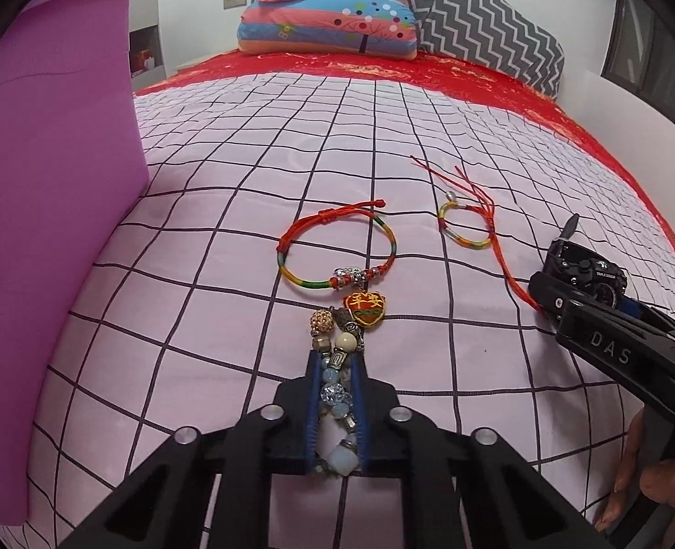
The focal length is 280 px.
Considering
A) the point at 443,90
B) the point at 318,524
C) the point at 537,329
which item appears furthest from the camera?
the point at 443,90

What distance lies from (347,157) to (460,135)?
0.612 feet

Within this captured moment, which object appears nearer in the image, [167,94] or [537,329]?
[537,329]

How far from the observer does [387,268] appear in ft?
0.506

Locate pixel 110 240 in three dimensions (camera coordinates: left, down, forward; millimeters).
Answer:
(164, -27, 152)

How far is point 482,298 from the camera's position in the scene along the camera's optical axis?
0.477 ft

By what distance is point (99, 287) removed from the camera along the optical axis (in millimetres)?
128

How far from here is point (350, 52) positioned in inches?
29.04

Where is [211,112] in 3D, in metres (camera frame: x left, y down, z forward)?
(0.168, -0.220, 0.304)

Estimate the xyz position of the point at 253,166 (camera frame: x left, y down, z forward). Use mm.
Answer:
(68, -89, 210)

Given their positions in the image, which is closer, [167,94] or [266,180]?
[266,180]

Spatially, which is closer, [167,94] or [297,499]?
[297,499]

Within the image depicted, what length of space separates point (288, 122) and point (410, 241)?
20.8 centimetres

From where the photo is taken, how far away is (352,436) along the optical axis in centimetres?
9.8

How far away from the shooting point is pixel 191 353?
114 mm

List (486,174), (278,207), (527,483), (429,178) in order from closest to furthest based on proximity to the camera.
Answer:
1. (527,483)
2. (278,207)
3. (429,178)
4. (486,174)

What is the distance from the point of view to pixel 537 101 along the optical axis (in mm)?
839

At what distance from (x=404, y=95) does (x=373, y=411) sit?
48.3cm

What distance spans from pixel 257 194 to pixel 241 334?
0.106 metres

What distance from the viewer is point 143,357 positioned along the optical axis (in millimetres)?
108

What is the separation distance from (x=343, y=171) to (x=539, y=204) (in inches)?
7.85

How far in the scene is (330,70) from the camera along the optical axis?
1.728 feet

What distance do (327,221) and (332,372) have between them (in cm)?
9.6
